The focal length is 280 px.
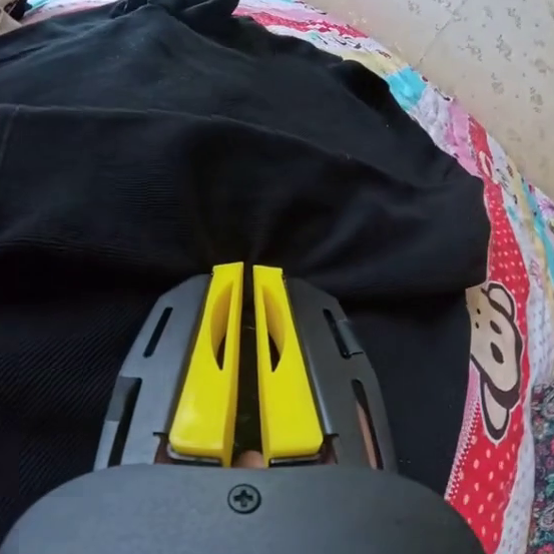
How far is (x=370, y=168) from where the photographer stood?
27.5 centimetres

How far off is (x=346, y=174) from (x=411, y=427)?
8.34 inches

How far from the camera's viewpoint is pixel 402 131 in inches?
15.72

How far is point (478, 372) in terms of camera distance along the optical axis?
0.23 meters

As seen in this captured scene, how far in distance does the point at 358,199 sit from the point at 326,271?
3.53 inches

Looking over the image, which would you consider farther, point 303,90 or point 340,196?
point 303,90

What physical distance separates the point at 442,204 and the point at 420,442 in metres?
0.25

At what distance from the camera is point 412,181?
324mm

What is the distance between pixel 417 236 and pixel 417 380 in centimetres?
12.9

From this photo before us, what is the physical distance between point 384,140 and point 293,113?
0.15 metres

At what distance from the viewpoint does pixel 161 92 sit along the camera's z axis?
0.679ft

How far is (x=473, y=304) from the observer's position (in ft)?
0.92

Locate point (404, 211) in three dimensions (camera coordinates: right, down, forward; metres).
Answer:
(0.127, -0.064, 0.261)

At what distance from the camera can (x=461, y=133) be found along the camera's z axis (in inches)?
32.48

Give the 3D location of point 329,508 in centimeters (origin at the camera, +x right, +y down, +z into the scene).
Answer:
(1.1, 4.4, 4.2)

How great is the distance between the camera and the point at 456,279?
22.4 centimetres

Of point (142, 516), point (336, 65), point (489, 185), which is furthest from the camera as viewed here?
point (489, 185)

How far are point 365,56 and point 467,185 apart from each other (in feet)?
2.30

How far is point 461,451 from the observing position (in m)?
0.18

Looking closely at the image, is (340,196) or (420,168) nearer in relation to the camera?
(340,196)

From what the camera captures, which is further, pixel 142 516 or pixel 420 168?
pixel 420 168

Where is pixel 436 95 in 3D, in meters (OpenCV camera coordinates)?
(0.710, -0.776, 0.971)

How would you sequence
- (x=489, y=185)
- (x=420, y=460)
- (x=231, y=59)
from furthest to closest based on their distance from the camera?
1. (x=489, y=185)
2. (x=231, y=59)
3. (x=420, y=460)
